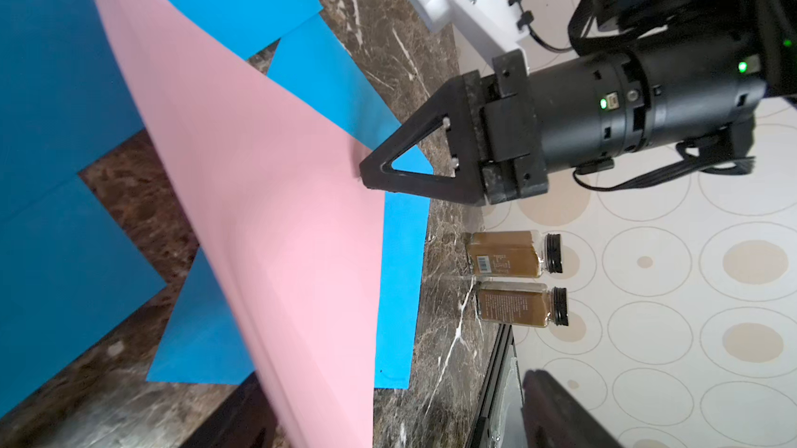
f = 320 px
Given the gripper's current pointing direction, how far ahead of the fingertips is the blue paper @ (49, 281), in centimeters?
0.7 cm
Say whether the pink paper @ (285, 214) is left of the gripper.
yes
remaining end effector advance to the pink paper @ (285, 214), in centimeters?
7.6 cm
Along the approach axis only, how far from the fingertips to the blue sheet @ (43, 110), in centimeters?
2.9 cm
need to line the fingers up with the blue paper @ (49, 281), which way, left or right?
left
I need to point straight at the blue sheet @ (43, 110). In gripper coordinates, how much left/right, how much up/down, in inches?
4.0 in left, then 2.8 in up
